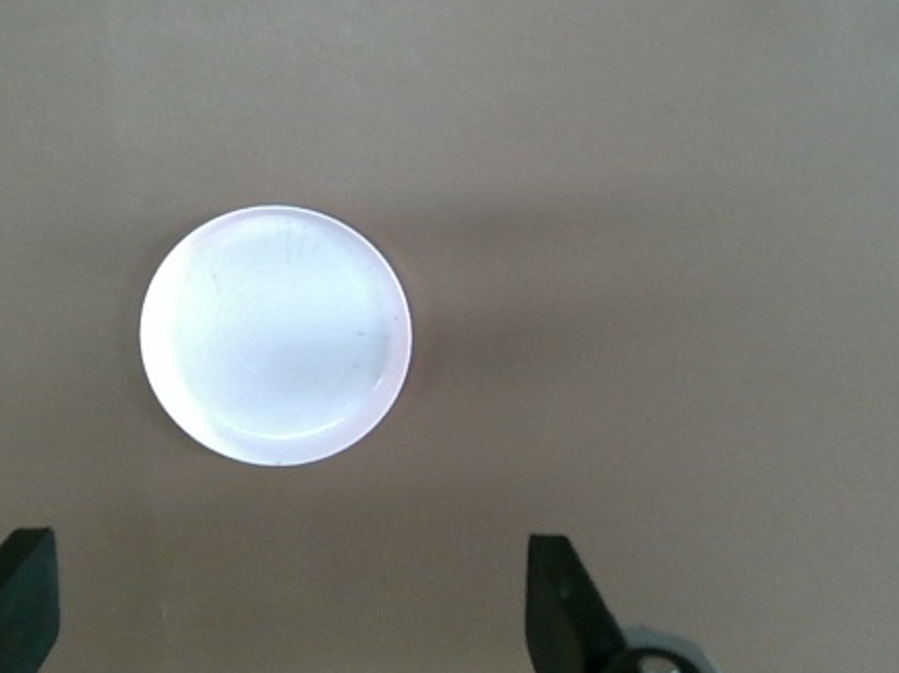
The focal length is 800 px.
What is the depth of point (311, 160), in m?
0.542
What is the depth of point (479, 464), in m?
0.587
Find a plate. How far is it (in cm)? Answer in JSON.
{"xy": [276, 326], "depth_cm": 56.1}
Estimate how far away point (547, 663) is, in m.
0.131
